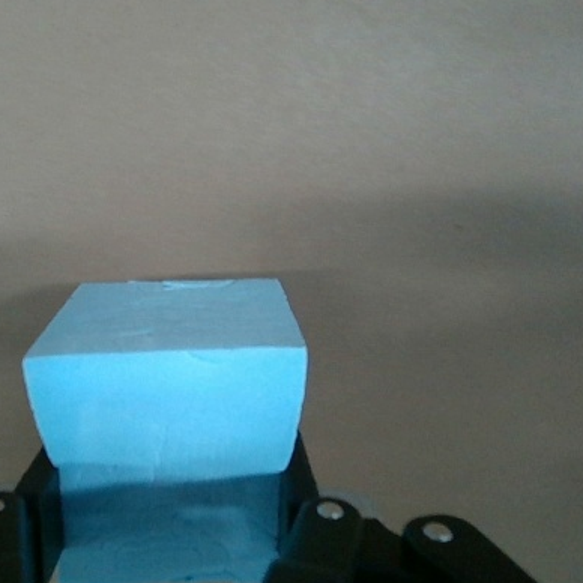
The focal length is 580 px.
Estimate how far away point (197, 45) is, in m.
0.204
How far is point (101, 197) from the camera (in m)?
0.207
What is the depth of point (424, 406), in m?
0.235
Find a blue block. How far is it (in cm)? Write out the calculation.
Pixel: (160, 380)
Opposite edges: (27, 390), (303, 375)
Apparent span = √((303 − 27)² + (390 − 375)²) = 276 px
Actual span ≈ 6.0 cm
Depth = focal length × actual span / apparent span = 580 × 6.0 / 276 = 12.6 cm
